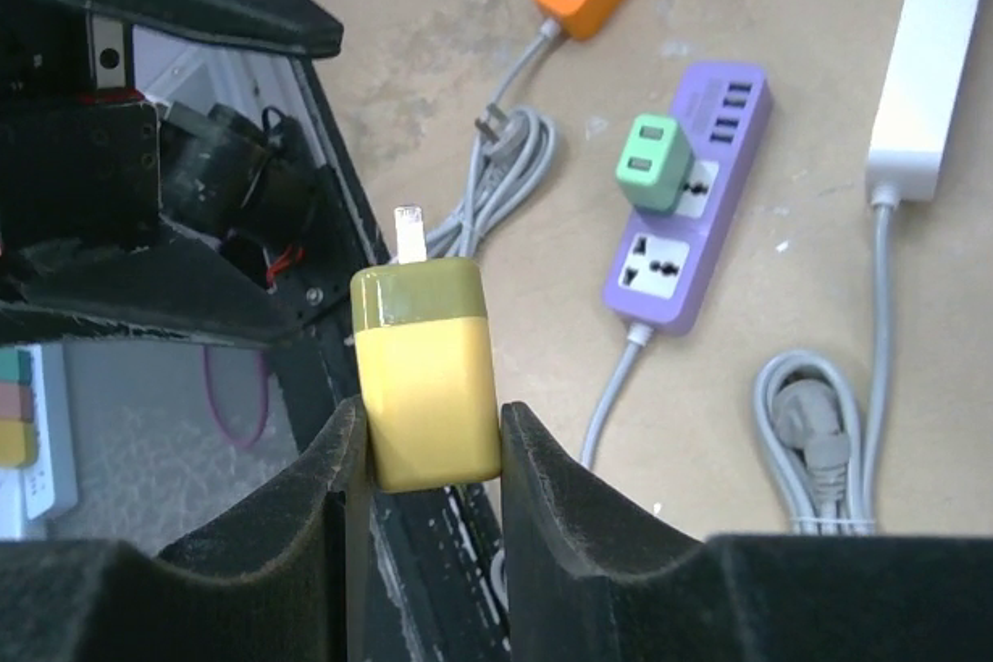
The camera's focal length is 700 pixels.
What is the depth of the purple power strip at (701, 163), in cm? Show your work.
True size ≈ 15.9 cm
Edge pixels: (643, 321), (738, 64)
Size in the image = √((738 - 643)² + (321 - 64)²) = 274 px
Distance = focal length × true size / size in the image = 700 × 15.9 / 274 = 40.6 cm
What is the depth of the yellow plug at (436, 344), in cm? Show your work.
True size ≈ 2.6 cm
Edge pixels: (358, 354), (489, 339)
Size in the image = √((489 - 358)² + (354 - 339)²) = 132 px
Distance = focal length × true size / size in the image = 700 × 2.6 / 132 = 13.8 cm
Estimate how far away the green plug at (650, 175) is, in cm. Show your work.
True size ≈ 4.8 cm
Edge pixels: (639, 207), (671, 119)
Size in the image = √((671 - 639)² + (207 - 119)²) = 94 px
Distance = focal length × true size / size in the image = 700 × 4.8 / 94 = 35.7 cm
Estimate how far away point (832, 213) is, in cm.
38.7
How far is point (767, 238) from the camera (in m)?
0.402
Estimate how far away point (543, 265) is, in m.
0.475
